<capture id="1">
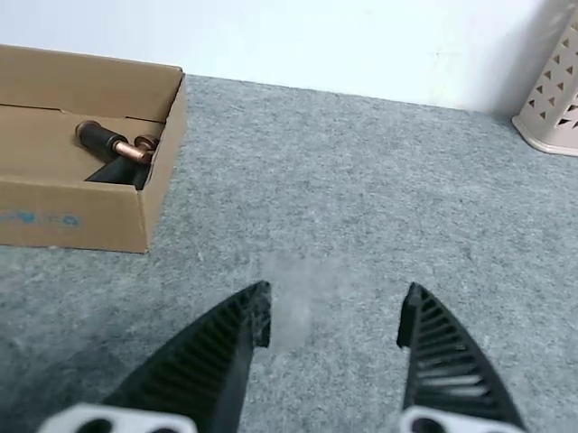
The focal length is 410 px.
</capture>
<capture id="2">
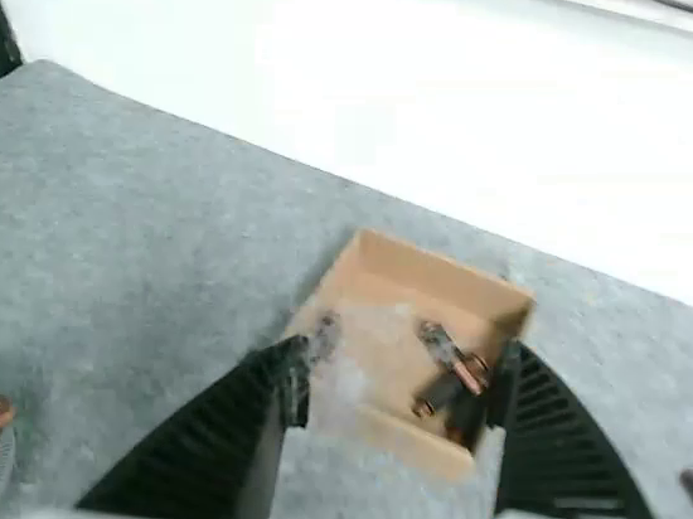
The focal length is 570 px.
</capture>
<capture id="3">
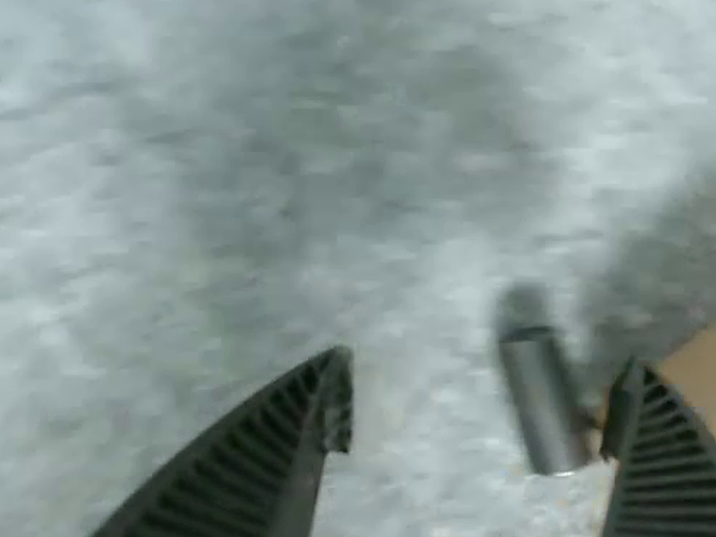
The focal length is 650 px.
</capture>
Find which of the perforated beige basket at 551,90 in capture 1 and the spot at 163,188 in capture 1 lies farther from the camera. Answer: The perforated beige basket at 551,90 in capture 1
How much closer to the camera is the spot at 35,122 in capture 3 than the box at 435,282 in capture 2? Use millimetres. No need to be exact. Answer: 325 mm
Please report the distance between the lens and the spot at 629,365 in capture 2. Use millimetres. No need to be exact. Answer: Approximately 465 mm
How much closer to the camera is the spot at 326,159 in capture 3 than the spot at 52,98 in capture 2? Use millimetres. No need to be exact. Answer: 495 mm
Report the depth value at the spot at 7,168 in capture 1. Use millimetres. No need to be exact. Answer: Approximately 280 mm
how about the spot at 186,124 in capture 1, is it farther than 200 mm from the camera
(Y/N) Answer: Y
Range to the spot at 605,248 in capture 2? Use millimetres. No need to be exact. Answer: Approximately 520 mm
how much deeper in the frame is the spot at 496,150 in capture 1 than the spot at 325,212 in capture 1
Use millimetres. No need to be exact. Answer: Approximately 111 mm
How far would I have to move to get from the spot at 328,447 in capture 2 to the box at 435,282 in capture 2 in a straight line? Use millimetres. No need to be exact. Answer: Approximately 165 mm
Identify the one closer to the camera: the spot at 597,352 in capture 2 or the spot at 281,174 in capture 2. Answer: The spot at 597,352 in capture 2
